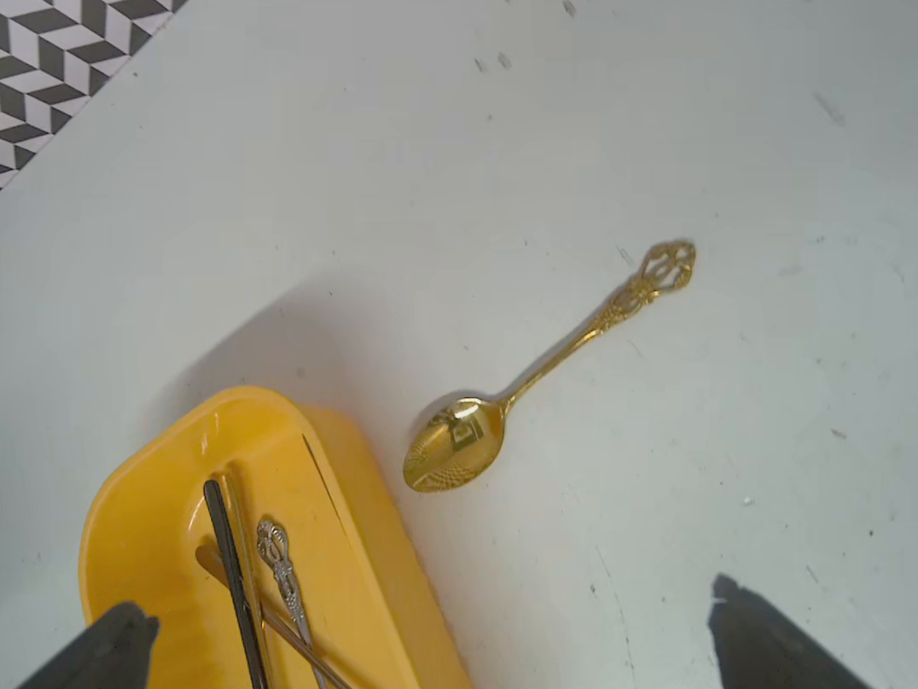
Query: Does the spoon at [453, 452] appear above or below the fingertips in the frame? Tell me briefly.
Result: In the frame, the spoon at [453, 452] is above the fingertips.
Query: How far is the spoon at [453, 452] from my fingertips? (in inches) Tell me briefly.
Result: About 7.3 inches.
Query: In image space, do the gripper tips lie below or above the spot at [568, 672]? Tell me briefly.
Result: In the frame, the gripper tips are above the spot at [568, 672].
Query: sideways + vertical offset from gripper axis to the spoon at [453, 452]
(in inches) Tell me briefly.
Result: It's 1.2 inches right and 4.0 inches down.
